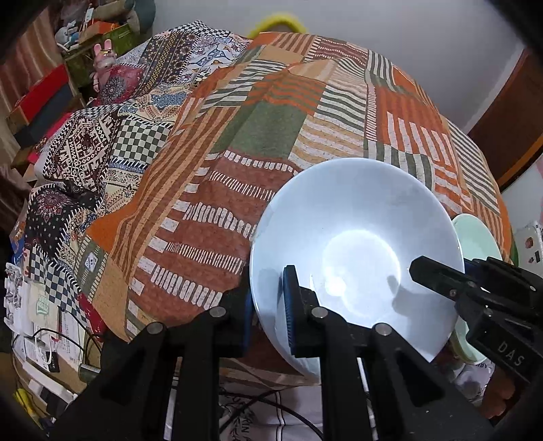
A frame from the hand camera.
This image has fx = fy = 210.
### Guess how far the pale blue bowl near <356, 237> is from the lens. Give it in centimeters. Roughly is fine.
16

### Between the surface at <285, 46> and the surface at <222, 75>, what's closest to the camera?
surface at <222, 75>

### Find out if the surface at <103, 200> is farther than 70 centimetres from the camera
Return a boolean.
false

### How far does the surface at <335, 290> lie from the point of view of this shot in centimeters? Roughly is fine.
14

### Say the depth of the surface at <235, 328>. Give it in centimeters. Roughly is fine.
7

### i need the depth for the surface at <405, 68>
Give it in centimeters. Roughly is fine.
105

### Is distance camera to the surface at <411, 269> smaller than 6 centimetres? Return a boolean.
false

